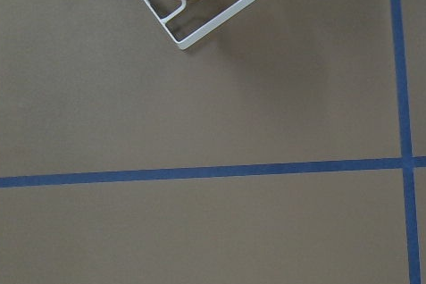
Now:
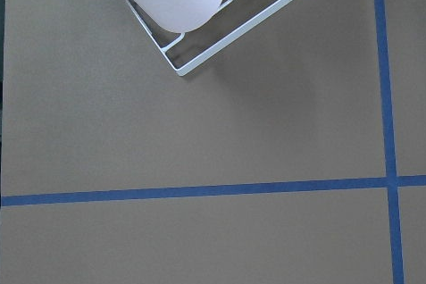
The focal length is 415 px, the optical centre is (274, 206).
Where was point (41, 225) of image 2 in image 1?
[35, 209]
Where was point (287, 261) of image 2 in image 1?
[296, 245]
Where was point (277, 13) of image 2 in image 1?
out of view
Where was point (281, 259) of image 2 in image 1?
[291, 244]
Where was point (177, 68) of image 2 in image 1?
[178, 41]
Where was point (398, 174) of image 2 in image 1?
[414, 154]
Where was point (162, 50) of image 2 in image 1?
[162, 21]
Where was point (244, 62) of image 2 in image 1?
[250, 34]
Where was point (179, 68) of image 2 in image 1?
[180, 41]
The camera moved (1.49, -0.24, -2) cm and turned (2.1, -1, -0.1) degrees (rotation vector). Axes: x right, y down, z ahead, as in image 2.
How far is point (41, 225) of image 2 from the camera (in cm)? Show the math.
Same point in image 1: (35, 209)
Lens distortion: small
Without the rotation = (35, 209) rotated by (-2.1, 1, 0.1) degrees = (44, 224)
Disparity in x = 44 − 41 = 3 px, too small to triangulate
Depth by eye ≈ 41.3 cm
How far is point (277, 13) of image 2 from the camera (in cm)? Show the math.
Same point in image 1: out of view, so can't triangulate
Depth by eye ≈ 41.5 cm
